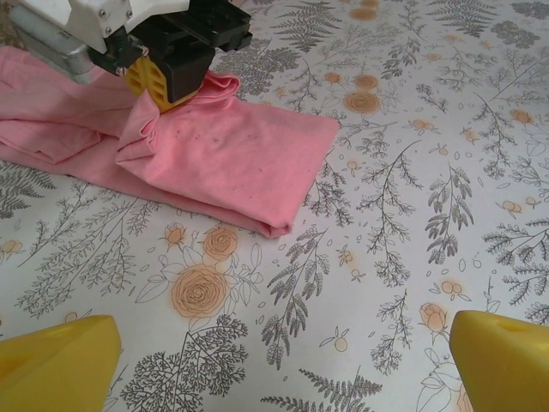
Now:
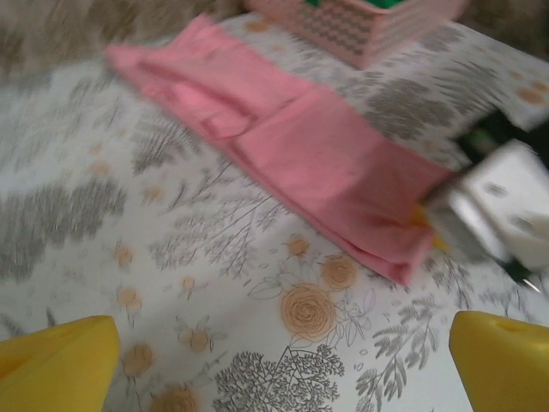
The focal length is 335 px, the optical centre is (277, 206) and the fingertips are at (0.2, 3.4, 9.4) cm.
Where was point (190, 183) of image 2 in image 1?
[48, 220]
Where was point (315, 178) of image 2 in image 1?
[179, 157]
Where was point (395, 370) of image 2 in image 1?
[294, 307]
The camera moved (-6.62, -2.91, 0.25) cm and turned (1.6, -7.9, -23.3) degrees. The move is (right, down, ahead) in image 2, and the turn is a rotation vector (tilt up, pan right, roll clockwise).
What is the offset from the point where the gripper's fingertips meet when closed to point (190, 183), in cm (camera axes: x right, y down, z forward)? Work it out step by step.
Same point in image 1: (48, 220)
Lens distortion: small
Corrected for the turn = (48, 220) rotated by (-1.6, 7.9, 23.3) degrees = (120, 152)
Disparity in x = 120 - 190 = -70 px
Pixels from centre = 120 - 277 = -157 px
Depth = (focal length * move right - pixels from centre * move ahead) / disparity = (335 * (-6.62) - (-157) * 0.25) / (-70) = (-2217.7 - (-39.25)) / (-70) = -2178.45 / (-70) = 31.1 cm
Right of the camera = (x - centre x) * depth / focal length = (190 - 277) * 31.1 / 335 = -8.1 cm
Down from the camera = (y - centre y) * depth / focal length = (183 - 206) * 31.1 / 335 = -2.1 cm
Offset = (right, down, depth) - fingertips = (-8.1, -2.1, 31.1) - (0.2, 3.4, 9.4) = (-8.3, -5.5, 21.7) cm
If I closed now, would that point be between the fingertips? no
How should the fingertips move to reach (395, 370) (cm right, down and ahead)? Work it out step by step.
Same point in image 1: (294, 307)
Lens distortion: small
Corrected for the turn = (294, 307) rotated by (-1.6, 7.9, 23.3) degrees = (296, 326)
Disparity in x = 296 - 395 = -99 px
Pixels from centre = 296 - 277 = 19 px
Depth = (focal length * move right - pixels from centre * move ahead) / disparity = (335 * (-6.62) - 19 * 0.25) / (-99) = (-2217.7 - 4.75) / (-99) = -2222.45 / (-99) = 22.4 cm
Right of the camera = (x - centre x) * depth / focal length = (395 - 277) * 22.4 / 335 = 7.9 cm
Down from the camera = (y - centre y) * depth / focal length = (370 - 206) * 22.4 / 335 = 11.0 cm
Offset = (right, down, depth) - fingertips = (7.9, 11.0, 22.4) - (0.2, 3.4, 9.4) = (7.7, 7.6, 13.0) cm
If I closed now, would that point be between the fingertips? no
